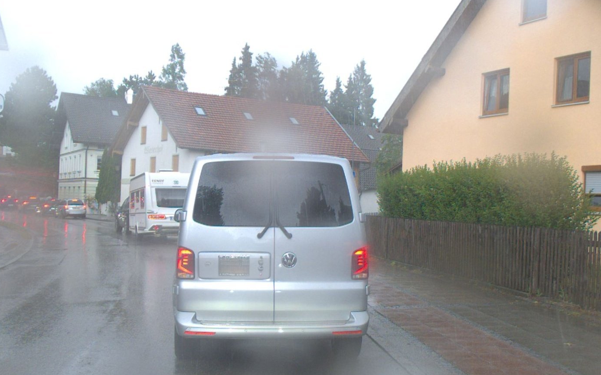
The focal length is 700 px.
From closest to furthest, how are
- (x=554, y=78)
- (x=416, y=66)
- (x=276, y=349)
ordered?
(x=276, y=349), (x=554, y=78), (x=416, y=66)

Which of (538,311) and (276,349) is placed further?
(538,311)

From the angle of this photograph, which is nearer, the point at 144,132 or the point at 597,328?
the point at 597,328

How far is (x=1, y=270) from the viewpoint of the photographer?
1643 centimetres

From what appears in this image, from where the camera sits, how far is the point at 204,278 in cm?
617

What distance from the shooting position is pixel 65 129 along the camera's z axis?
78122 mm

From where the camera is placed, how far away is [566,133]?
58.4 ft

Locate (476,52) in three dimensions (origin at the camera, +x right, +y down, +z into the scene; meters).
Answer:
(5.11, -3.75, 20.69)

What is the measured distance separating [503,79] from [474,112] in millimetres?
1202

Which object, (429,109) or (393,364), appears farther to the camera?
(429,109)

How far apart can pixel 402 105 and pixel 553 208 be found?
12.1 metres

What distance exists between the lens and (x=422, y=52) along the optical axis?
71.5 ft

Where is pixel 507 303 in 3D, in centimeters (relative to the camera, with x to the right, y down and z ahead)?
(298, 161, 1025)

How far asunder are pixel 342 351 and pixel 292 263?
2.85 feet

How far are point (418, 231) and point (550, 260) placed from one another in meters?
5.20

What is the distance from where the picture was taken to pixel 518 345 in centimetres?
753

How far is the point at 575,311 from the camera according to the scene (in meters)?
9.45

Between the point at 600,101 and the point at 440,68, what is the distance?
19.0 feet

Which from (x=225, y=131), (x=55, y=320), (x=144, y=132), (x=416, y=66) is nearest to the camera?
(x=55, y=320)

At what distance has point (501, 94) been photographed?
20028mm

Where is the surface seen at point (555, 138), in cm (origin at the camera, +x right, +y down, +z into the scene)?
(645, -117, 1813)

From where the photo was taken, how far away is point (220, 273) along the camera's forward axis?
615 cm

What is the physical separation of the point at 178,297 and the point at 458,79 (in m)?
16.8
